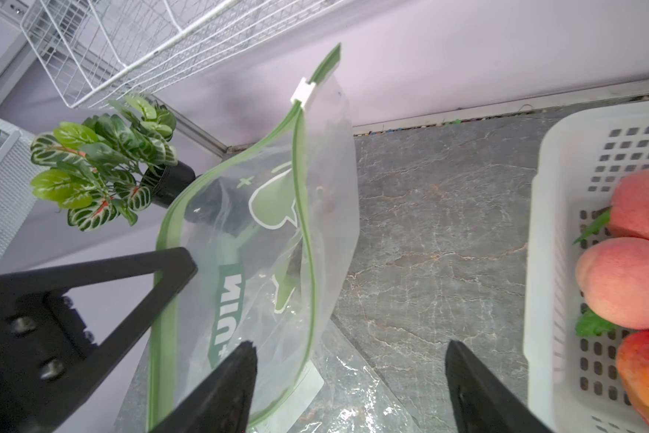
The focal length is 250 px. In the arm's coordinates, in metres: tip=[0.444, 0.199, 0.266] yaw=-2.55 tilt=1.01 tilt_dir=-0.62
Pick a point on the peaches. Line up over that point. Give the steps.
Peaches: at (634, 280)
Where the gripper would land: (452, 352)
Gap right in the picture ≈ 0.150 m
Gap up in the picture ≈ 0.049 m
Picture right, in the arm's axes = (cos(yaw), sin(yaw)) = (cos(-2.55), sin(-2.55)) = (-0.830, -0.558)
Picture up, in the arm's axes = (-sin(yaw), cos(yaw)) = (0.558, -0.830)
Move = gap right × picture right + gap up × picture up = 0.150 × (-0.830, -0.558) + 0.049 × (0.558, -0.830) = (-0.097, -0.124) m
Goal = tip + move = (0.444, 0.199) + (-0.097, -0.124) = (0.347, 0.075) m
Length of the move = √((-0.097)² + (-0.124)²) = 0.157 m
Lined up before the move (within 0.02 m)? 0.157 ≥ 0.02, so no
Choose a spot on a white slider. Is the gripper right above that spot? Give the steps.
White slider: at (303, 93)
Where the gripper would land: (452, 352)
Gap right in the picture ≈ -0.013 m
Gap up in the picture ≈ 0.111 m
Picture right, in the arm's axes = (cos(yaw), sin(yaw)) = (cos(-2.55), sin(-2.55)) = (-0.830, -0.558)
Picture up, in the arm's axes = (-sin(yaw), cos(yaw)) = (0.558, -0.830)
Move = gap right × picture right + gap up × picture up = -0.013 × (-0.830, -0.558) + 0.111 × (0.558, -0.830) = (0.073, -0.085) m
Goal = tip + move = (0.444, 0.199) + (0.073, -0.085) = (0.517, 0.114) m
Length of the move = √(0.073² + (-0.085)²) = 0.112 m
Lined up (within 0.02 m)? 0.112 ≥ 0.02, so no
